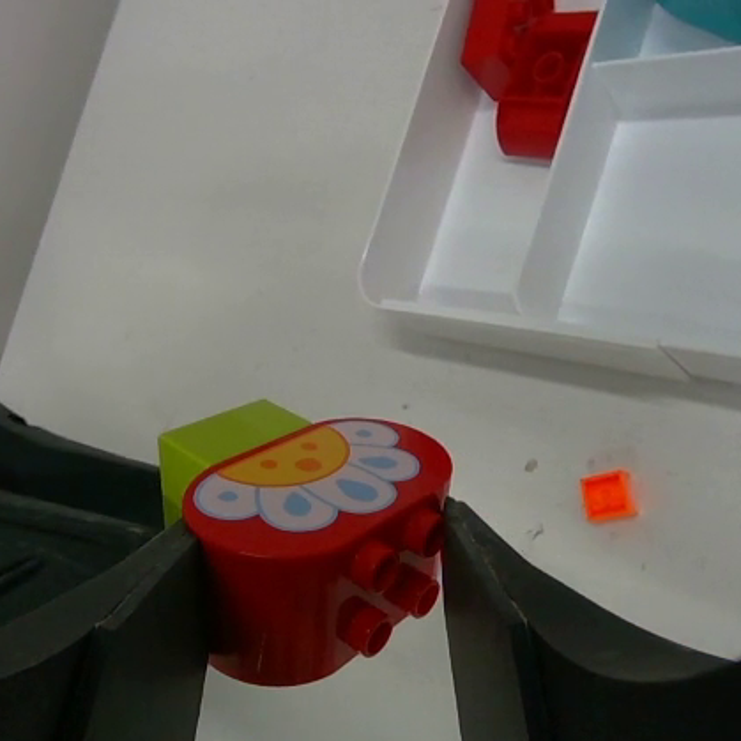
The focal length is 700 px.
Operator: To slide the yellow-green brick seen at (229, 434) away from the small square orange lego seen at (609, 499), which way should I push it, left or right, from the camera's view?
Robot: left
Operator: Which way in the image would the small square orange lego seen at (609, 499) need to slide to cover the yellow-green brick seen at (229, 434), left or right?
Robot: left
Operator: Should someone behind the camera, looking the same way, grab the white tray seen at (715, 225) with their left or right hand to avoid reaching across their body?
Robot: right
